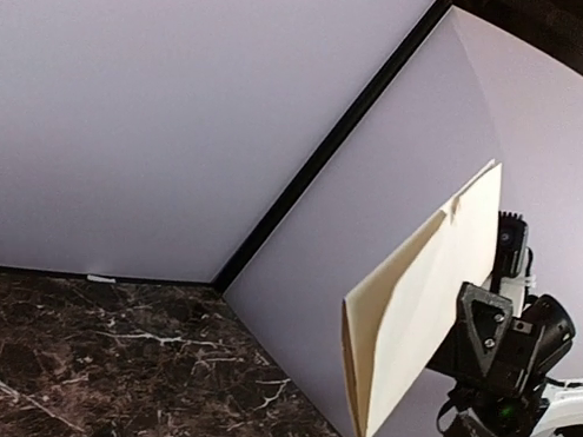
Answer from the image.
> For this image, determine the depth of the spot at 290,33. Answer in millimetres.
roughly 672 mm
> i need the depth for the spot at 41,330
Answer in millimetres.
roughly 476 mm
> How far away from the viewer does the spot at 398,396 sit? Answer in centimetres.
roughly 18.0 cm
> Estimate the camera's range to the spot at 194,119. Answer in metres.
roughly 0.655 m
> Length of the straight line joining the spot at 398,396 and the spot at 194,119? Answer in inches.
roughly 22.8 in
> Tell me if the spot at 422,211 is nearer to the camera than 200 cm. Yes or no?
yes
